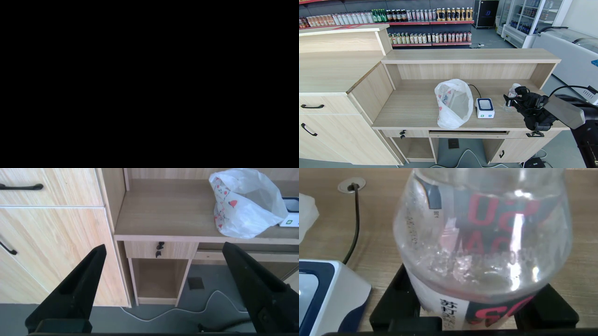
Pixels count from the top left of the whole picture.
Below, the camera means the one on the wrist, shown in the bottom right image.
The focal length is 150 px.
**Question:** Which lies at the greater depth: the scanner at <322, 294> or pixel <586, 298>?
(1) the scanner at <322, 294>
(2) pixel <586, 298>
**Answer:** (2)

**Question:** Which lies at the greater depth: pixel <584, 296> or pixel <346, 295>?
(1) pixel <584, 296>
(2) pixel <346, 295>
**Answer:** (1)

**Question:** Which lies at the greater depth: pixel <323, 274> or pixel <352, 230>?
(1) pixel <323, 274>
(2) pixel <352, 230>
**Answer:** (2)

**Question:** Which lies at the greater depth: pixel <366, 196> or pixel <316, 251>?
(1) pixel <316, 251>
(2) pixel <366, 196>
**Answer:** (2)

**Question:** Please give distance of the scanner at <322, 294> from pixel <316, 251>.
(1) 6.8 cm
(2) 14.8 cm
**Answer:** (2)

